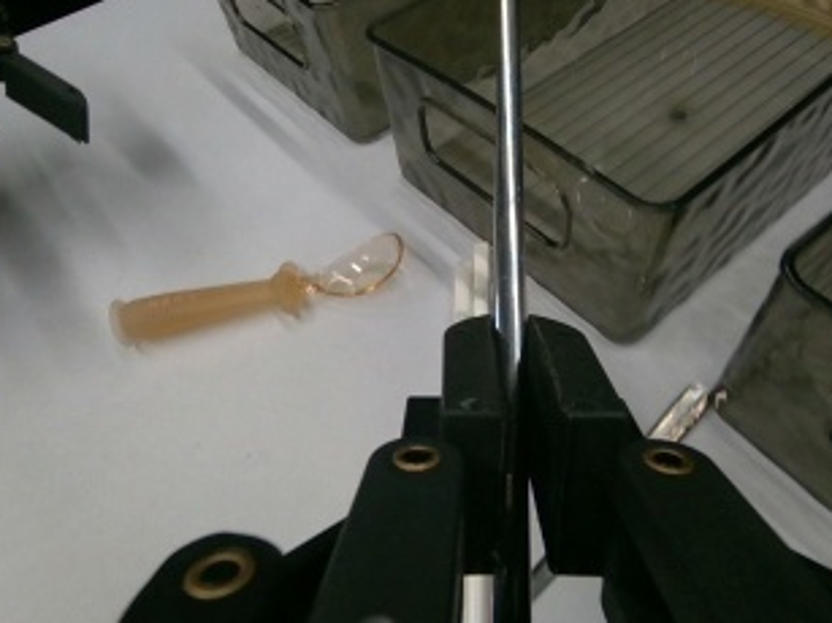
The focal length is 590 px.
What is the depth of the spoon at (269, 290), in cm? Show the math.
Real size: about 12.5 cm
Endpoints: (115, 330), (399, 258)
Size in pixels = sqrt((399 - 115)^2 + (330 - 258)^2) = 293 px
Depth = focal length * real size / size in pixels = 590 * 12.5 / 293 = 25.2 cm
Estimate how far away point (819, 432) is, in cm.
17.1
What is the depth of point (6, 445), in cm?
23.8
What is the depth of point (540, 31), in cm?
31.1
